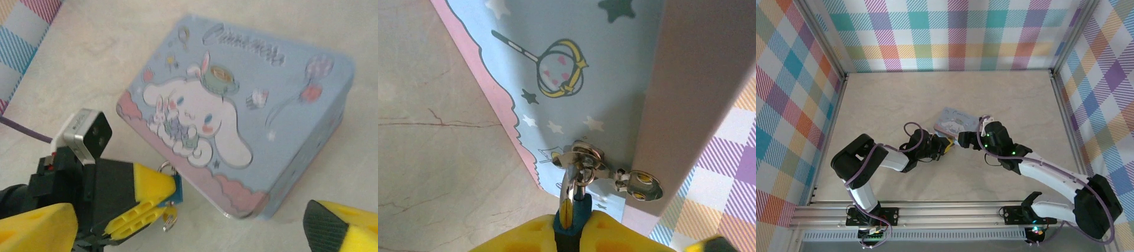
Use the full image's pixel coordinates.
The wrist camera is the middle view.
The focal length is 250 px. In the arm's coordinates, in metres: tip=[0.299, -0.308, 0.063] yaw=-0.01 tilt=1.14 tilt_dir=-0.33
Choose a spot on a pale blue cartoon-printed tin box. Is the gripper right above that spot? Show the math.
Pale blue cartoon-printed tin box: at (575, 40)
Spot straight below the gripper: (477, 187)
Error right in the image ≈ 0.008 m
Error up in the image ≈ 0.068 m
Image right, in the arm's axes = (cos(yaw), sin(yaw)) = (cos(-0.01), sin(-0.01)) = (1.000, -0.010)
Image up, in the arm's axes = (-sin(yaw), cos(yaw)) = (0.010, 1.000)
Move = error right · image right + error up · image up = 0.008 · (1.000, -0.010) + 0.068 · (0.010, 1.000) = (0.009, 0.068) m
New position = tip + move = (0.299, -0.308) + (0.009, 0.068) = (0.308, -0.240) m
Distance to move = √(0.009² + 0.068²) = 0.069 m
Lined up (within 0.02 m)? 0.069 ≥ 0.02, so no
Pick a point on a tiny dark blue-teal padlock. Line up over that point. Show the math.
Tiny dark blue-teal padlock: at (568, 229)
Spot straight below the gripper: (477, 187)
Error right in the image ≈ -0.007 m (as if seen from straight overhead; perspective puts the point's pixel right of the landing spot)
Error up in the image ≈ 0.015 m (as if seen from straight overhead; perspective puts the point's pixel below the landing spot)
Image right, in the arm's axes = (cos(yaw), sin(yaw)) = (cos(-0.01), sin(-0.01)) = (1.000, -0.010)
Image up, in the arm's axes = (-sin(yaw), cos(yaw)) = (0.010, 1.000)
Move = error right · image right + error up · image up = -0.007 · (1.000, -0.010) + 0.015 · (0.010, 1.000) = (-0.007, 0.015) m
New position = tip + move = (0.299, -0.308) + (-0.007, 0.015) = (0.292, -0.293) m
Distance to move = √((-0.007)² + 0.015²) = 0.017 m
Lined up before moving (within 0.02 m)? 0.017 < 0.02, so yes
